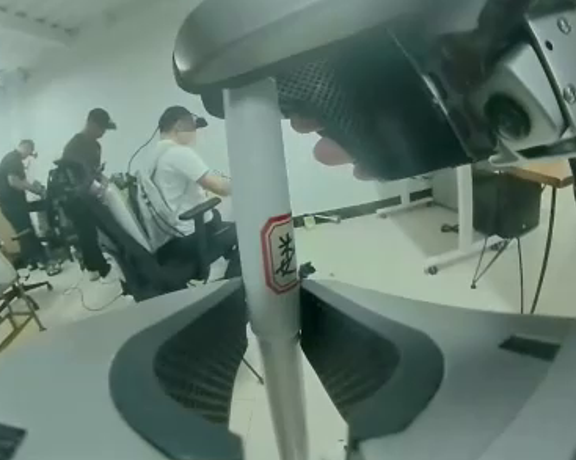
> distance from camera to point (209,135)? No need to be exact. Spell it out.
two hundred ten centimetres
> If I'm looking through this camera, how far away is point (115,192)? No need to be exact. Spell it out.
one hundred one centimetres
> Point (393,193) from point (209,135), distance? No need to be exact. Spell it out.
one hundred ninety-four centimetres
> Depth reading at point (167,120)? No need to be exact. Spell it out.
one hundred seventeen centimetres
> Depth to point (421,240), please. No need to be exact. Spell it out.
one hundred seventy-five centimetres
